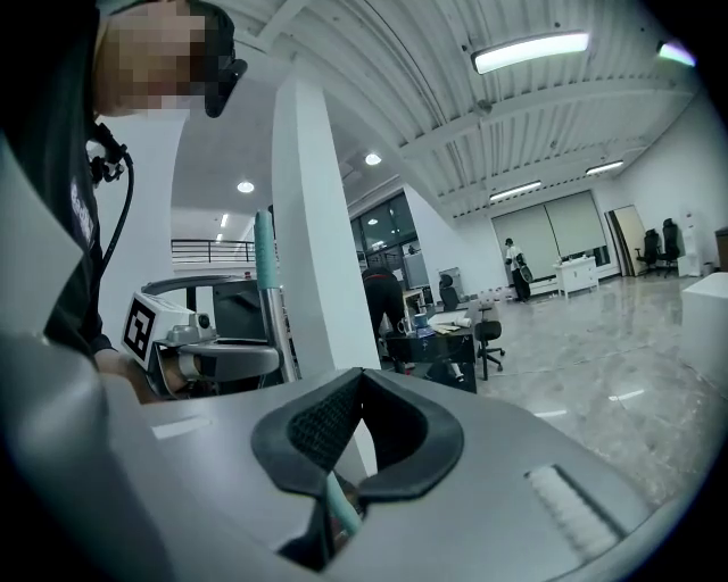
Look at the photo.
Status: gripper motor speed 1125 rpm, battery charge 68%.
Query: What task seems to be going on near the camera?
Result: Someone in a cap seems to be using hand-held gripper devices near a pole with a teal grip.
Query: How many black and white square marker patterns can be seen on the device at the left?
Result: Just one
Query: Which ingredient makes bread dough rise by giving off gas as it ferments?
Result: Yeast
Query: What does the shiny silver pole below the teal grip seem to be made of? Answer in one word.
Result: Metal
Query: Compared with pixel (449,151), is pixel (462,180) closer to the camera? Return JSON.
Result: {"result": false}
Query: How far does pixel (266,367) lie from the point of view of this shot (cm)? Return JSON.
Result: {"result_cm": 14}
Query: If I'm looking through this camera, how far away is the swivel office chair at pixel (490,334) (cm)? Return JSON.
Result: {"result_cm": 157}
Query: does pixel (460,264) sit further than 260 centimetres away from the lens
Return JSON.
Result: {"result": true}
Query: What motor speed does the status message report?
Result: 1125 rpm
